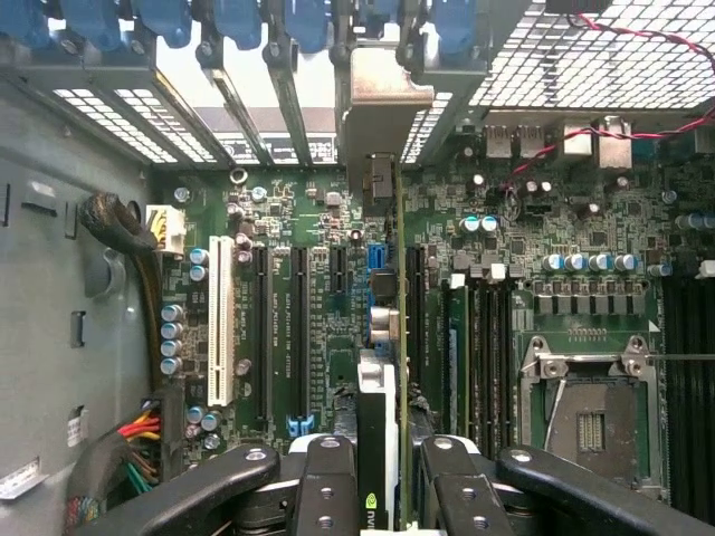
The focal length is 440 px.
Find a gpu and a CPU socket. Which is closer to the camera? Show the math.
Gpu: pixel (378, 436), depth ≈ 12.1 cm
CPU socket: pixel (588, 419), depth ≈ 23.6 cm
Depths: 12.1 < 23.6
Closer: gpu
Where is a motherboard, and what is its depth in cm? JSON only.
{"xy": [324, 190], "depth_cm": 23.9}
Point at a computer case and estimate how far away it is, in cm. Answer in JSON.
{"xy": [68, 225], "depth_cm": 16.9}
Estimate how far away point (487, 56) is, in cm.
13.4
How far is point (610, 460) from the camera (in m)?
0.235
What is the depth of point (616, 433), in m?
0.236
